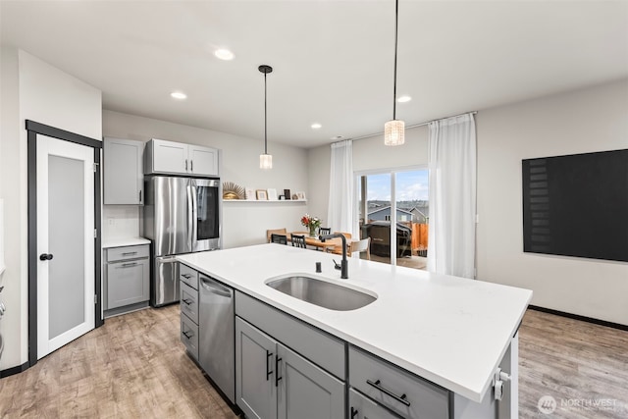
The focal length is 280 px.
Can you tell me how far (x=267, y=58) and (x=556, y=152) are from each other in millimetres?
3652

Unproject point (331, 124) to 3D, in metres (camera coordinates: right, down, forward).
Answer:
(0.29, -1.46, 4.72)

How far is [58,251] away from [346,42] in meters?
3.40

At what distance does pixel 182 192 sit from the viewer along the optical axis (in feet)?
13.0

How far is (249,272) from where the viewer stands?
6.70 feet

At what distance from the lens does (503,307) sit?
1.33 m

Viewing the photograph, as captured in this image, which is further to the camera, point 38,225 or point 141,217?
point 141,217

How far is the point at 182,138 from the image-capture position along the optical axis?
4.66 m

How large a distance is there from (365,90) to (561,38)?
1.78 m

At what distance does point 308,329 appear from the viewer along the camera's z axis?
127 centimetres

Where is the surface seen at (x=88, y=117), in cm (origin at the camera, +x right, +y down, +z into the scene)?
(-252, -103, 308)

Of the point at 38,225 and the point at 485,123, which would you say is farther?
the point at 485,123

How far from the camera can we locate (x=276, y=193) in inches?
238

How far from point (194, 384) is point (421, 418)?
1.98 metres

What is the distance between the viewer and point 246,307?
5.57 feet

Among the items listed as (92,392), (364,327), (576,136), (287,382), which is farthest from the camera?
(576,136)

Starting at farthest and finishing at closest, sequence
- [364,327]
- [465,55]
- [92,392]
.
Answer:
[465,55]
[92,392]
[364,327]

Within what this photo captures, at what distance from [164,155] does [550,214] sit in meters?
5.17

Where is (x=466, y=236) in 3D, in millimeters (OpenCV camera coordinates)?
(2284, 411, 4121)

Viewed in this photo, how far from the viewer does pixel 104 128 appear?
3.85 meters

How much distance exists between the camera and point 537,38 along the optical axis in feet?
7.48

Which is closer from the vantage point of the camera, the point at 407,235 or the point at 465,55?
the point at 465,55

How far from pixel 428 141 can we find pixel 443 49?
2.36 m
